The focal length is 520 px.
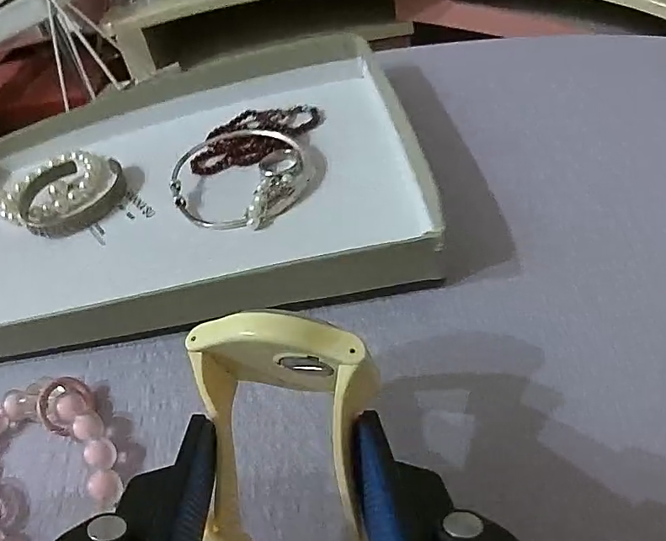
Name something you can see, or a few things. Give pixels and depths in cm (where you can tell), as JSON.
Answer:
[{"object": "shallow grey tray", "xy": [152, 325], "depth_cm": 19.5}, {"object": "pearl bracelet", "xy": [60, 194]}, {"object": "pale yellow watch", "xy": [279, 426], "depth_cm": 16.8}, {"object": "pink bead bracelet", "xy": [34, 468]}, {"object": "dark red bead string", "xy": [222, 157]}]

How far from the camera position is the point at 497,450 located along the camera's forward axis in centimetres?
15.0

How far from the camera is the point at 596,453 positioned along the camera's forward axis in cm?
14.3

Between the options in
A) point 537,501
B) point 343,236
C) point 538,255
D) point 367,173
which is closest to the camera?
point 537,501

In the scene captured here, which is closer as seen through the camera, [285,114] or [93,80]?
[285,114]

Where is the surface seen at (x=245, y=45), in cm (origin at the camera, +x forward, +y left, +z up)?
(66.7, 11.6, 31.3)

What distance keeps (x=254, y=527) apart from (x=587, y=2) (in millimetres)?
661

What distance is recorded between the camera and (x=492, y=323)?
0.183m

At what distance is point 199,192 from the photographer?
0.867ft

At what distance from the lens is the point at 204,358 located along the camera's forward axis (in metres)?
0.128

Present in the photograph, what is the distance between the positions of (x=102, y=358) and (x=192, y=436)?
11.3cm

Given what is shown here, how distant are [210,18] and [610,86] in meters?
0.573

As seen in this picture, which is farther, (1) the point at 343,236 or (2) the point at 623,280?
(1) the point at 343,236

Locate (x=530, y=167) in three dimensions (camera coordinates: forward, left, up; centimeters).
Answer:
(24.0, -9.7, 5.1)

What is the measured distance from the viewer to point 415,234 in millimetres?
218

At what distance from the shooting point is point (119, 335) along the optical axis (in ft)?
0.644

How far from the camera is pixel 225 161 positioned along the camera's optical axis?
0.274 m

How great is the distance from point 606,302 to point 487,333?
0.052 meters
